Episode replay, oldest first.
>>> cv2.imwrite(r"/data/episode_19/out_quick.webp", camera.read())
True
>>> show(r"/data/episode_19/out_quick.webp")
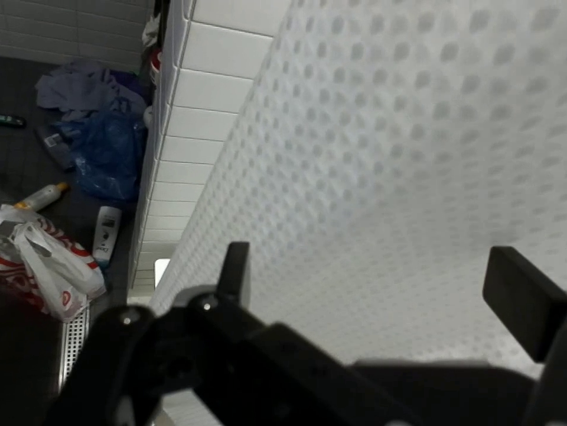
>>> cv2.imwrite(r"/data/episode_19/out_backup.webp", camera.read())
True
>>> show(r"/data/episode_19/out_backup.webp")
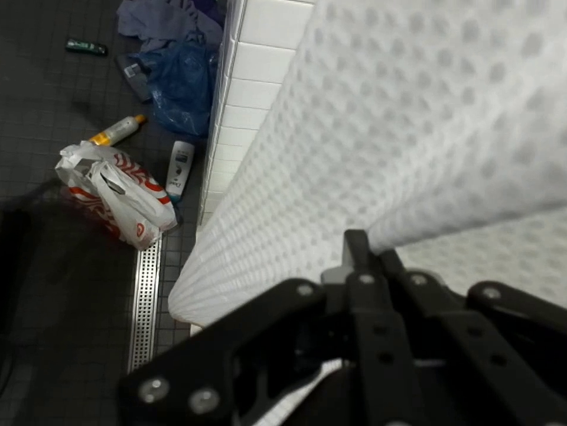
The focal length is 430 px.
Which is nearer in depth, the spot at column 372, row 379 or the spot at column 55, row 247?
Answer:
The spot at column 372, row 379.
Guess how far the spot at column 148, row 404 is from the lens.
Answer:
About 0.08 m.
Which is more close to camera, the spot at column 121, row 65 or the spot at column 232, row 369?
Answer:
The spot at column 232, row 369.
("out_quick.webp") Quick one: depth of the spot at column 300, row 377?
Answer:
About 0.08 m.
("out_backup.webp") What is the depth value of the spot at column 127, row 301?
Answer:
About 1.38 m.
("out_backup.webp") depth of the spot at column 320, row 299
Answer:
About 0.12 m.
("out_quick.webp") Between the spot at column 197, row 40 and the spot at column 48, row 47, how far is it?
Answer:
About 1.41 m.
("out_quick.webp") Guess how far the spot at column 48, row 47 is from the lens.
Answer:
About 1.60 m.
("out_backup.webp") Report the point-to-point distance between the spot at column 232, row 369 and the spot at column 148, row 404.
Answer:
About 0.02 m.
